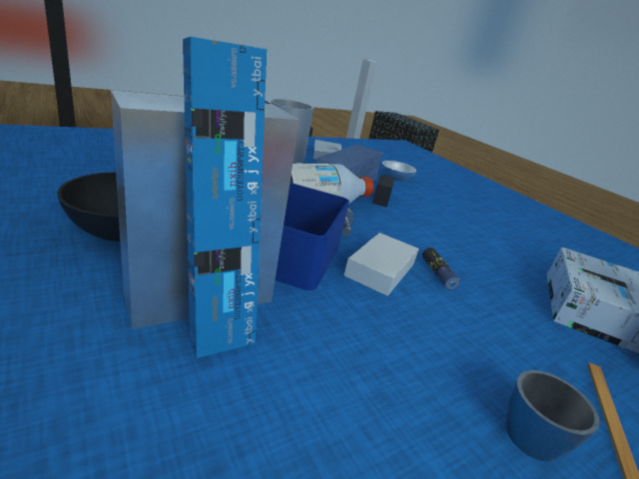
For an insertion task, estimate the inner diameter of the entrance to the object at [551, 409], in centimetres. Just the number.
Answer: 4.6
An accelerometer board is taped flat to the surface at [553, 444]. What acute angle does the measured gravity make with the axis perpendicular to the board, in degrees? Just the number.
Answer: 80
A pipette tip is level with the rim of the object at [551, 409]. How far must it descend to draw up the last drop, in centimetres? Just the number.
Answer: 3.7
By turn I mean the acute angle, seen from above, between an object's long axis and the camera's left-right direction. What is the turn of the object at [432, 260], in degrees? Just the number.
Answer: 80
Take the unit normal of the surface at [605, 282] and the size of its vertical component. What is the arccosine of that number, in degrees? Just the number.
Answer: 0
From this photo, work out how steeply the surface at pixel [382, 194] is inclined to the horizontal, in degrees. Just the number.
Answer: 90
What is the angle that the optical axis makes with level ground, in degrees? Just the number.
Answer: 27
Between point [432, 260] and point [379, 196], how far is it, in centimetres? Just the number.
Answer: 19.2
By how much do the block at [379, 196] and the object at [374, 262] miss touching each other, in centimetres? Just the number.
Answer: 15.6
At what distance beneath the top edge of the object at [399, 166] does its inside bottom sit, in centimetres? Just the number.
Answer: 1.9
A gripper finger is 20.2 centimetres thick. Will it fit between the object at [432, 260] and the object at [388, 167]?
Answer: yep
